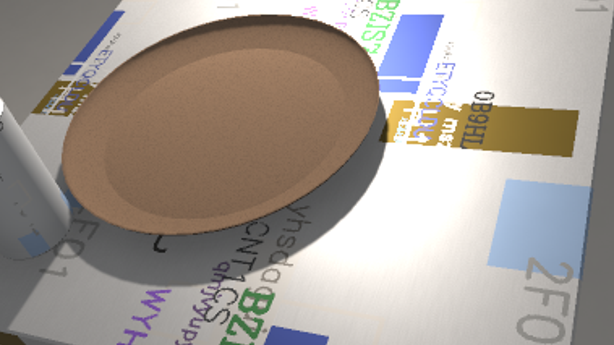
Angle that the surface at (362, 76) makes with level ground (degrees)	30
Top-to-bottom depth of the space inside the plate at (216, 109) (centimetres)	1.8
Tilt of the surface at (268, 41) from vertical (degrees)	69
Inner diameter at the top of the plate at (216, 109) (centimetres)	27.1
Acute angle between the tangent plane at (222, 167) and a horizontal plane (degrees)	0
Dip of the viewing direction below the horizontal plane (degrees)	43
